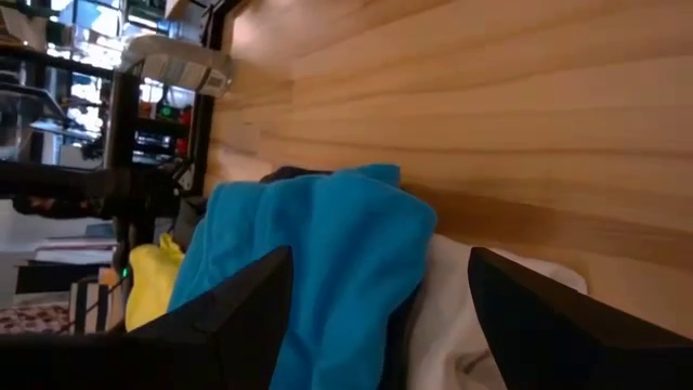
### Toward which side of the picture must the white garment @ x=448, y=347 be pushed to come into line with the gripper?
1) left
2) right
1

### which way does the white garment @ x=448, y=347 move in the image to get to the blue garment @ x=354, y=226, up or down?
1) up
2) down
1

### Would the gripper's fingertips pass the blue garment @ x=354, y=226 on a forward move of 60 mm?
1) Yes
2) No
1

